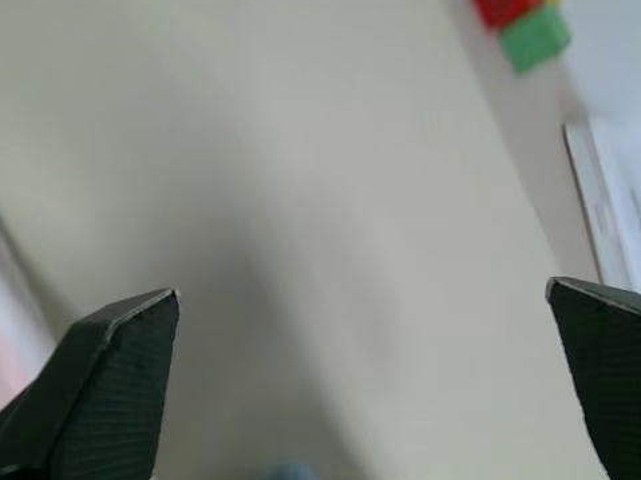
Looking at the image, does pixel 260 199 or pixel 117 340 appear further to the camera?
pixel 260 199

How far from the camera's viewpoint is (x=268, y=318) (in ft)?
0.679

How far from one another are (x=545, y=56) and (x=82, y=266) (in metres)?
0.408

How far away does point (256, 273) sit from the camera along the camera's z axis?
21.0cm

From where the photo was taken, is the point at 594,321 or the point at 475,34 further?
the point at 475,34

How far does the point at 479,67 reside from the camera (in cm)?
42.5

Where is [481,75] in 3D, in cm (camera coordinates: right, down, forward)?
(12.5, -12.8, 42.3)

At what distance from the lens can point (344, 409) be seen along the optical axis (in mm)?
220

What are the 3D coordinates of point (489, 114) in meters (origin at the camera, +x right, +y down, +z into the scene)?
(0.129, -0.096, 0.412)

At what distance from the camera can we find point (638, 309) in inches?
2.98

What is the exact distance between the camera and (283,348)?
0.208 metres

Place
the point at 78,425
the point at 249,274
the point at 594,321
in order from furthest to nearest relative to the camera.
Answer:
the point at 249,274 → the point at 594,321 → the point at 78,425

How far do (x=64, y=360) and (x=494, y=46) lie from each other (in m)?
0.463

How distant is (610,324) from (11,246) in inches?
5.86

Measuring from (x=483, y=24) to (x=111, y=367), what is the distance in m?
0.454

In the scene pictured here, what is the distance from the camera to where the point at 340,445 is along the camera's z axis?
213 mm

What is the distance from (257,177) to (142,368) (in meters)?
0.154

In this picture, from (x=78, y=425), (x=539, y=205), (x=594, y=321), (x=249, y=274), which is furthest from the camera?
(x=539, y=205)

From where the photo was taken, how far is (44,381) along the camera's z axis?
0.205ft

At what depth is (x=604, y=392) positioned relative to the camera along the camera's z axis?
82mm

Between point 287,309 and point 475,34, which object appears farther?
point 475,34

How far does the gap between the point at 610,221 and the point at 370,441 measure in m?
0.338

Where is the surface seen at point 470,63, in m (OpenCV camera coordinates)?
(0.115, -0.135, 0.414)
